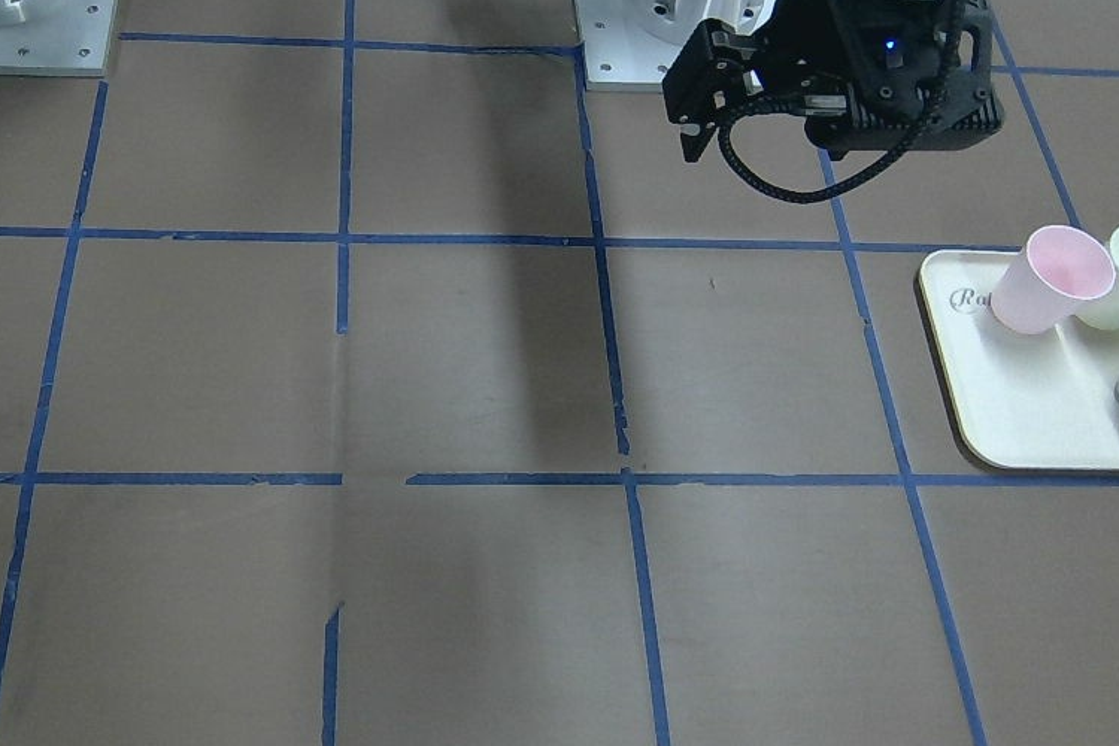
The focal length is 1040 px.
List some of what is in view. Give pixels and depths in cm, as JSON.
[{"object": "pink cup", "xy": [1060, 269], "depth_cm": 93.3}, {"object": "cream serving tray", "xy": [1043, 402], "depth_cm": 91.6}]
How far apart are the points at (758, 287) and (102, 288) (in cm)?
60.1
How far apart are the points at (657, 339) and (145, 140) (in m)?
0.527
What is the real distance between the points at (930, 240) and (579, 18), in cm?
42.0
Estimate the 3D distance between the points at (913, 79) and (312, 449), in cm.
55.0
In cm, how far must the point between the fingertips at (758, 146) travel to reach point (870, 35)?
16.4
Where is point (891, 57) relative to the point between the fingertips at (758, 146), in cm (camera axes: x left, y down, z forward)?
-0.8, -1.3, -16.5
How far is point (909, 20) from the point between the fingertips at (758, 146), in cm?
17.3
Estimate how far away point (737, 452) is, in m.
0.883
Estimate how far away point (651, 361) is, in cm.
92.4
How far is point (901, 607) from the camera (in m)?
0.826
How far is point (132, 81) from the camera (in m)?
1.048
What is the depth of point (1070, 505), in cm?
87.2
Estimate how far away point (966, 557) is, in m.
0.844
